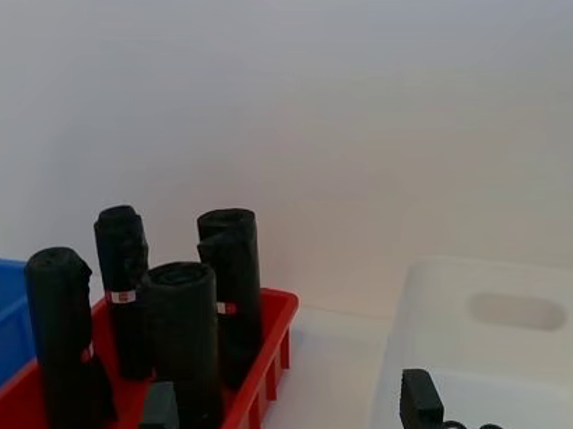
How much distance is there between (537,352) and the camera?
1.588 ft

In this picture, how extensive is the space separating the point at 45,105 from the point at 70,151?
59mm

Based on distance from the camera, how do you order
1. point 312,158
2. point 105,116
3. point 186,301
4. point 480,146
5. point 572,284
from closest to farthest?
point 186,301
point 572,284
point 480,146
point 312,158
point 105,116

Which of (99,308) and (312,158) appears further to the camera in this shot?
(312,158)

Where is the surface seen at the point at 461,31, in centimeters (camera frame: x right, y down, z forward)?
(15.3, -16.0, 48.4)

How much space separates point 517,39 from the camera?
47.4 centimetres

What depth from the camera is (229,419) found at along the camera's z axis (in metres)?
0.361

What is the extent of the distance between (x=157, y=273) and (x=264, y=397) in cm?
16.4

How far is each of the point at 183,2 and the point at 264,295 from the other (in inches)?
11.72

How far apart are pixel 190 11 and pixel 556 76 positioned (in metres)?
0.343

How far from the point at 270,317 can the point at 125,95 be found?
289mm

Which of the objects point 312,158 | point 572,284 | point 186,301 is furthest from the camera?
point 312,158

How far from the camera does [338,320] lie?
1.980 feet

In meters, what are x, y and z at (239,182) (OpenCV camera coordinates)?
(-0.051, -0.035, 0.598)

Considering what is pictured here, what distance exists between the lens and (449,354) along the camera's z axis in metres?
0.506

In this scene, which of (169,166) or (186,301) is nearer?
(186,301)

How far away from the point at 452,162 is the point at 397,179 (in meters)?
0.054

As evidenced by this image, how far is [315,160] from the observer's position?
1.853 feet

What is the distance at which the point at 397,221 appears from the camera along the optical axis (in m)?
0.566

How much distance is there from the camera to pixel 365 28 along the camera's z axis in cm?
50.4

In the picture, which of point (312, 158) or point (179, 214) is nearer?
point (312, 158)

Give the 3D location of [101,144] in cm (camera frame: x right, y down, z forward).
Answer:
(-21.2, -8.0, 62.7)

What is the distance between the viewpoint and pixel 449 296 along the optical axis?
49.0 centimetres
